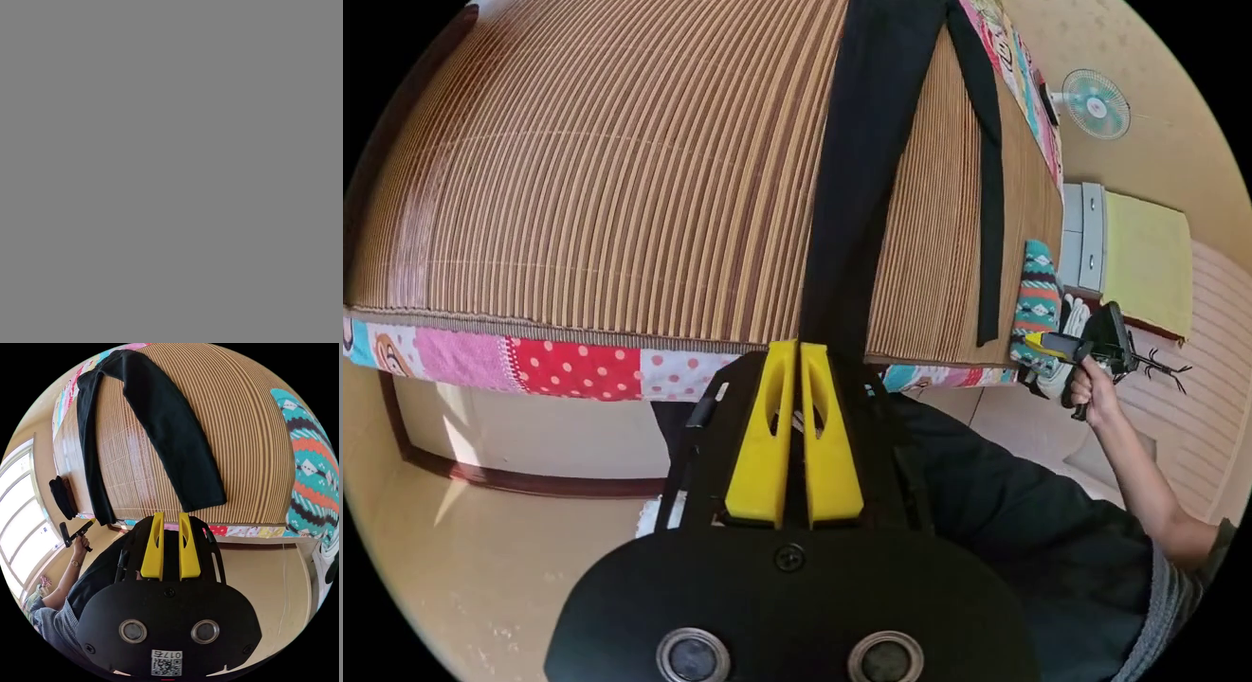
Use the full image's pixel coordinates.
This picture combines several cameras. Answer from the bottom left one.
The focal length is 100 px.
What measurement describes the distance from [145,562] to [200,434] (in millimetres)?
245

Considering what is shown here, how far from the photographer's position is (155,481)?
27.1cm

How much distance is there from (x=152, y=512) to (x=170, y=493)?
103 mm

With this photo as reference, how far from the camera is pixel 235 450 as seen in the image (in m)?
0.16

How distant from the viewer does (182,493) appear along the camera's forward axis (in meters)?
0.25

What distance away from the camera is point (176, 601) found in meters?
0.04

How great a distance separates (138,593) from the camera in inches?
1.67

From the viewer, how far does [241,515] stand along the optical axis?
0.758 ft

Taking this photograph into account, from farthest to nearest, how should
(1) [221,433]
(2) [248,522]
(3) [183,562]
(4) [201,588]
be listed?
(2) [248,522]
(1) [221,433]
(3) [183,562]
(4) [201,588]

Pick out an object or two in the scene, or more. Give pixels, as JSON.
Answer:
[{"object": "black pants", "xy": [169, 431]}]

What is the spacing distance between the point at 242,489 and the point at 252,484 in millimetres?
29

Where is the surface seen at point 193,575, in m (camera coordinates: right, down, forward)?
(0.016, 0.039, 0.058)

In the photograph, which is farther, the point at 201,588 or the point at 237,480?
the point at 237,480

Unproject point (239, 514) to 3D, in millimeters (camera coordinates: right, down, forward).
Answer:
(193, -2, 231)

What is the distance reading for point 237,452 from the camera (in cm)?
16.3

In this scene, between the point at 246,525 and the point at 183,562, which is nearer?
the point at 183,562

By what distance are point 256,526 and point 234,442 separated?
237 millimetres

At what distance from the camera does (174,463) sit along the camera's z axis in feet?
0.72
